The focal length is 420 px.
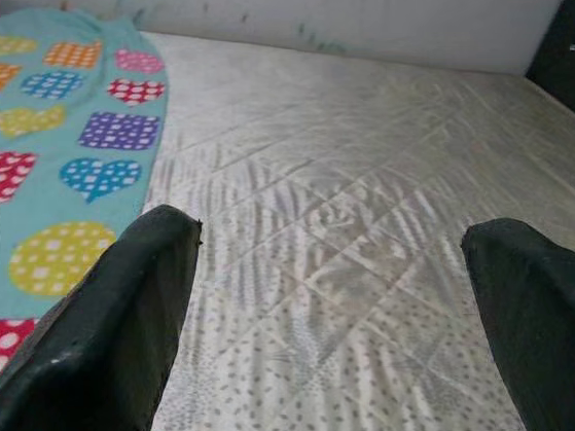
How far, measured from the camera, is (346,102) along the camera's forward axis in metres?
1.059

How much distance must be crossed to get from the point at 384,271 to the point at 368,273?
0.086ft

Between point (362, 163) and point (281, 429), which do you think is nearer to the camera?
point (281, 429)

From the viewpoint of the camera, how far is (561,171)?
96.1 centimetres

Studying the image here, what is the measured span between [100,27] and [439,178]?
966 mm

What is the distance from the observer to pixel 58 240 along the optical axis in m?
0.574

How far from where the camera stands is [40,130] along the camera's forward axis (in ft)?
2.498

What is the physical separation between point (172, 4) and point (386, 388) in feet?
3.911

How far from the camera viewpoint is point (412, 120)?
3.414 feet

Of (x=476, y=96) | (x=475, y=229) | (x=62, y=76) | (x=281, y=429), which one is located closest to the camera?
(x=475, y=229)

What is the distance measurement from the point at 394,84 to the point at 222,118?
57.2 cm

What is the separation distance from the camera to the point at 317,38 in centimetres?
132.0

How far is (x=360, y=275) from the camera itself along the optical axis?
23.82 inches

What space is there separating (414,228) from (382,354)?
0.871ft

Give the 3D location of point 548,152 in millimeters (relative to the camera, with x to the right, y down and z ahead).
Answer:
(654, -157, 1027)

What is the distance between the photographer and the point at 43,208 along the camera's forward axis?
61.6 centimetres

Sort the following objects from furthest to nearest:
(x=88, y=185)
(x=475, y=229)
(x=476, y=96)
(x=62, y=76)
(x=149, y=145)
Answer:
1. (x=476, y=96)
2. (x=62, y=76)
3. (x=149, y=145)
4. (x=88, y=185)
5. (x=475, y=229)

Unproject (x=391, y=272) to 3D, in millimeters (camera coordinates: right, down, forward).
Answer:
(155, 84, 619)

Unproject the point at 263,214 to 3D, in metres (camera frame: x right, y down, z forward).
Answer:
(-0.038, -0.001, 0.679)

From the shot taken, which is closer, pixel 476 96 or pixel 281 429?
pixel 281 429

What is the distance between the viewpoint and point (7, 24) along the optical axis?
104.9cm

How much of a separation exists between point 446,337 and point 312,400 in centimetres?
20.5

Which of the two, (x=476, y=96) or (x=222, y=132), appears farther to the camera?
(x=476, y=96)
